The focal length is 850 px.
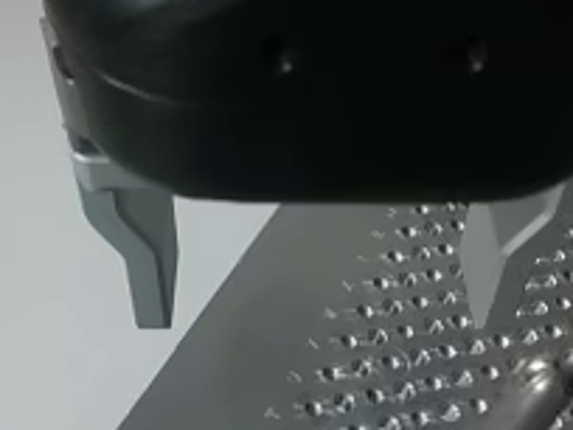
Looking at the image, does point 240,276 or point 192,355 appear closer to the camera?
point 192,355

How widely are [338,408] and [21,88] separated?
0.252 metres

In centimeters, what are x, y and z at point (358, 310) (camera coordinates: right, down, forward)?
(3.3, 4.3, 38.7)

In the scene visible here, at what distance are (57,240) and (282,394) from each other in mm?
131

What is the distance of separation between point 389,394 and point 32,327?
0.155m

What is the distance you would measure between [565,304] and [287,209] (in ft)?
0.466

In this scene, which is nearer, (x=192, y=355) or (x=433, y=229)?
(x=192, y=355)

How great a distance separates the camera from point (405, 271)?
407 mm

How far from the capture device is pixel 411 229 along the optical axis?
1.406 feet

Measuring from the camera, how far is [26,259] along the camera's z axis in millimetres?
385

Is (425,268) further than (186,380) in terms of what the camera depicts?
Yes

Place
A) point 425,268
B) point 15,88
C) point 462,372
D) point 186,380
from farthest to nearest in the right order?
point 15,88
point 425,268
point 462,372
point 186,380

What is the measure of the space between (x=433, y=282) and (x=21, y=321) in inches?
7.46

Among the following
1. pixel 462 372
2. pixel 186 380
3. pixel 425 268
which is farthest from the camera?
pixel 425 268

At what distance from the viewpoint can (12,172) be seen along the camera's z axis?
0.420 metres

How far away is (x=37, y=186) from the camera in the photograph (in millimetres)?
416

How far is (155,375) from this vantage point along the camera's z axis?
1.117ft

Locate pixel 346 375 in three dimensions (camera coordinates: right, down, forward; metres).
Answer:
(0.026, 0.068, 0.358)

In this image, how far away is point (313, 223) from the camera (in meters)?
0.418

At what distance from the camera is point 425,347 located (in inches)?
14.83

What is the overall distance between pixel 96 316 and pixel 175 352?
4.4 cm

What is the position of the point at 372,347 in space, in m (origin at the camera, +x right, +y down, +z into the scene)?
(0.037, 0.058, 0.371)

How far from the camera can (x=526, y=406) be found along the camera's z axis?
0.592ft
